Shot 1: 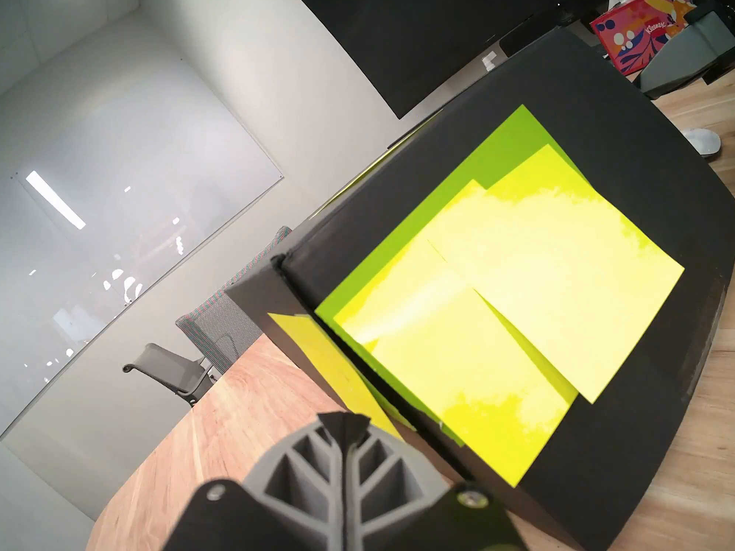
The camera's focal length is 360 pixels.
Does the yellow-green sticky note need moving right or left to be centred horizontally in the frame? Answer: left
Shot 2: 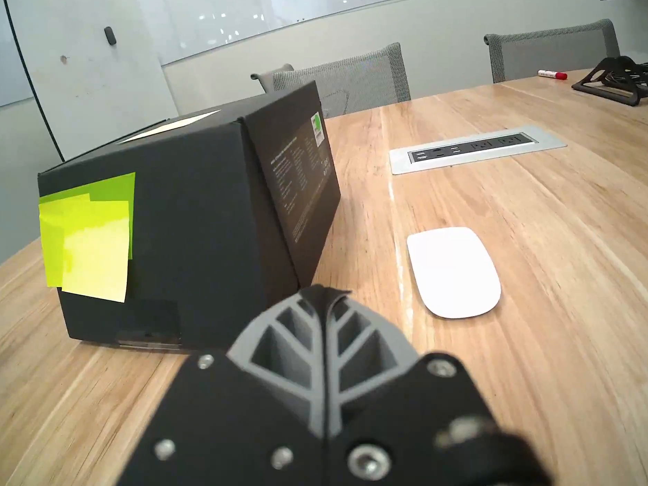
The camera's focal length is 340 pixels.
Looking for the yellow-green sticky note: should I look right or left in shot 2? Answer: left
